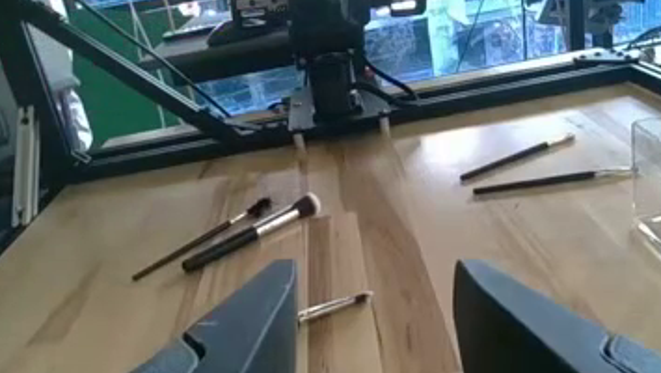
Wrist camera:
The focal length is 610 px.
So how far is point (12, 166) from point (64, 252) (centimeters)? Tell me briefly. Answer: I'd say 26.2cm.
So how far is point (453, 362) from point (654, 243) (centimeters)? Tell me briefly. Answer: I'd say 18.1cm.
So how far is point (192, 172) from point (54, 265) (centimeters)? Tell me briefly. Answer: I'd say 20.7cm.
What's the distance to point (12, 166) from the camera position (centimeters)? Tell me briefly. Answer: 77.3cm from the camera.
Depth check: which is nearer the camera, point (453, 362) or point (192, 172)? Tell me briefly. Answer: Pretty sure it's point (453, 362).
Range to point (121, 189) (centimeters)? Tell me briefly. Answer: Maybe 71.6cm.
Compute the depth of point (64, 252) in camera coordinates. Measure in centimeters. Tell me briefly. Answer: Roughly 57.8cm.
